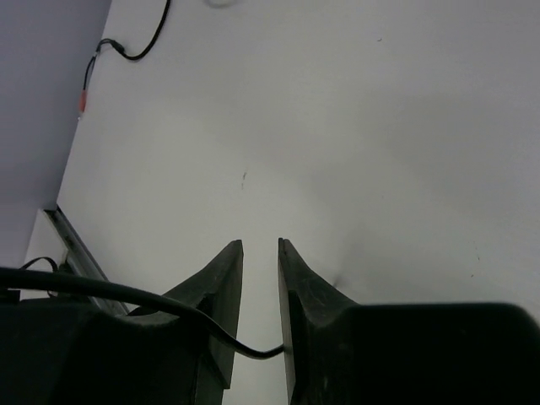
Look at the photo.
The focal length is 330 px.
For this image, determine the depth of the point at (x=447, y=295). Looks like 16.0 cm.
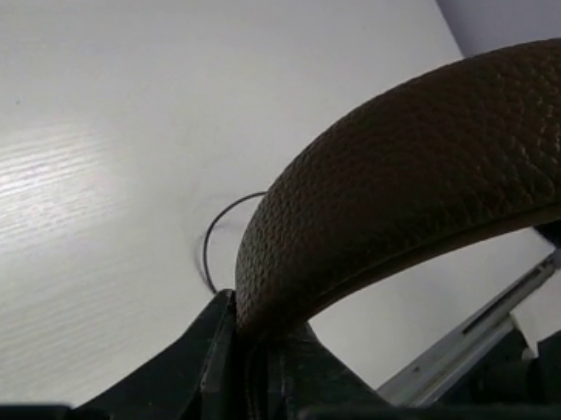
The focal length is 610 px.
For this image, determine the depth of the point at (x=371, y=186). Looks like 9.5 cm.
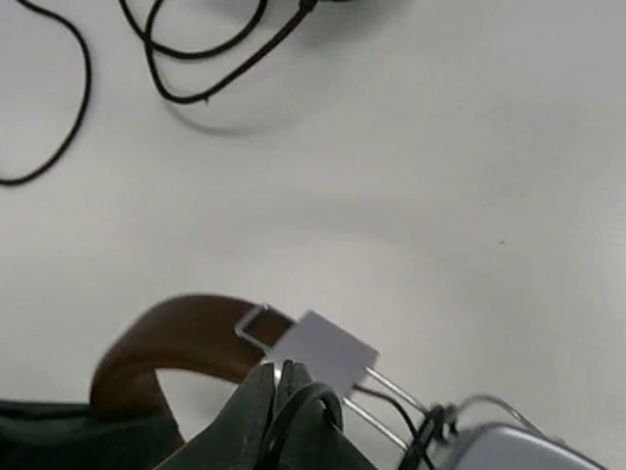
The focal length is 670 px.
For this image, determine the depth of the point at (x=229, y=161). Looks like 40.5 cm.
